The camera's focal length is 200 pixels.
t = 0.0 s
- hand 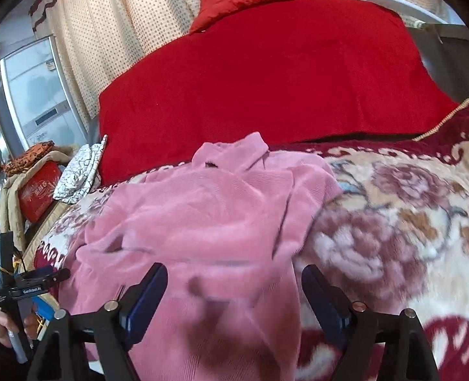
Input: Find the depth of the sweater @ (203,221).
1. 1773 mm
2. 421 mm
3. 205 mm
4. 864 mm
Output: 3
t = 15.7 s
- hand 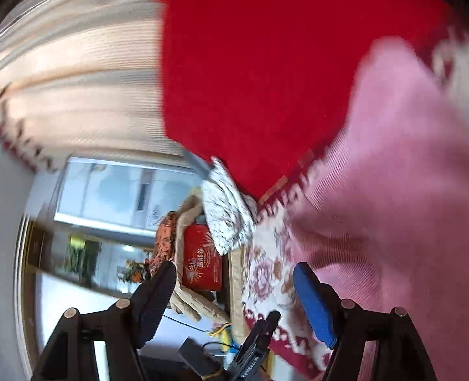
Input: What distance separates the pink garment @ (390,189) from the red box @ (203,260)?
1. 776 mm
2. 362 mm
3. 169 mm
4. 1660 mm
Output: 1
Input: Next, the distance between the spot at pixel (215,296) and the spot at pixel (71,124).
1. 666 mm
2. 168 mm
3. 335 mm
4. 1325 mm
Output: 4
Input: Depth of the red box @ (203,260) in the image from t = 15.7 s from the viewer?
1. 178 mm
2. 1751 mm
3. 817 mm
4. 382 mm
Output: 3
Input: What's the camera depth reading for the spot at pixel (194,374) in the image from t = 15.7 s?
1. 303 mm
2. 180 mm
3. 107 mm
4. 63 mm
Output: 2
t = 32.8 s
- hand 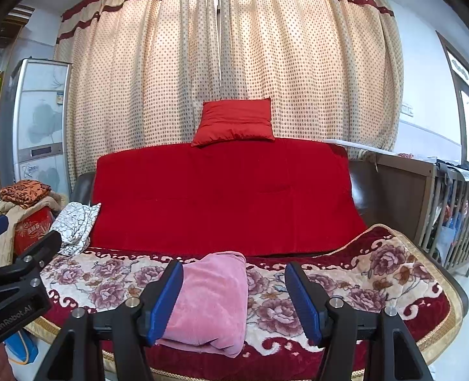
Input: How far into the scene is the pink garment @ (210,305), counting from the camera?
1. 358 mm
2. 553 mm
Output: 1
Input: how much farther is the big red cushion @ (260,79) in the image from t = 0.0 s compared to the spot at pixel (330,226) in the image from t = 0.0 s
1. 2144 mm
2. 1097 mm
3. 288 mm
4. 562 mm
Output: 3
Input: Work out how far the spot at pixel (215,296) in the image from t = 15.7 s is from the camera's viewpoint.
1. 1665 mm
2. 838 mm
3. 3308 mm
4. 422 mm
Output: 2
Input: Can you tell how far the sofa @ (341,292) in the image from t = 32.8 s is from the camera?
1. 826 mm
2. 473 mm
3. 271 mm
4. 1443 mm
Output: 2
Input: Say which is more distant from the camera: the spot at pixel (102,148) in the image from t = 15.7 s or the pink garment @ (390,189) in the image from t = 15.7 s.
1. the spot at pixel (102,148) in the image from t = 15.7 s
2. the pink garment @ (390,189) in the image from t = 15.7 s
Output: 1
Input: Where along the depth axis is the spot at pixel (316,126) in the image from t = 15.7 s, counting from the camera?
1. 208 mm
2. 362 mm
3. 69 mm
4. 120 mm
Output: 2
